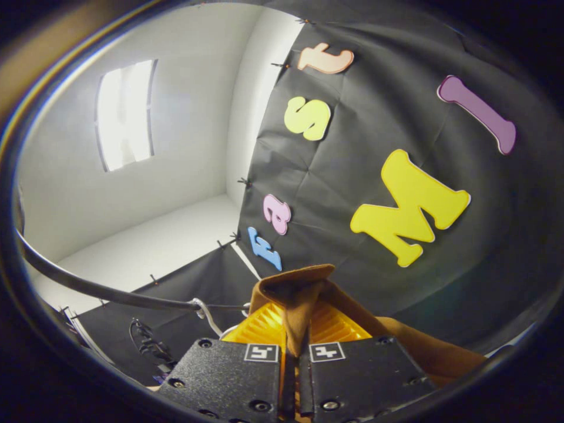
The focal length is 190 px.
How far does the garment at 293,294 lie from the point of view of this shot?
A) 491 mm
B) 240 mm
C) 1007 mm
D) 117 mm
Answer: D
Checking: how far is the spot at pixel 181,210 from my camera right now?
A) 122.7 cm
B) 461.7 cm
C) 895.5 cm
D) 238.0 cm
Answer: D
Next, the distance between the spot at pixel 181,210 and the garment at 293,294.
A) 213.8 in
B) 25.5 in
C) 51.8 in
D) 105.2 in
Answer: D
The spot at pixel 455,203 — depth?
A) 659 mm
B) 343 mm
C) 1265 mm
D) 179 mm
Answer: B
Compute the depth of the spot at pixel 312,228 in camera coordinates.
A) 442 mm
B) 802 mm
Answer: B
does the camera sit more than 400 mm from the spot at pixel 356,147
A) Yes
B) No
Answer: A
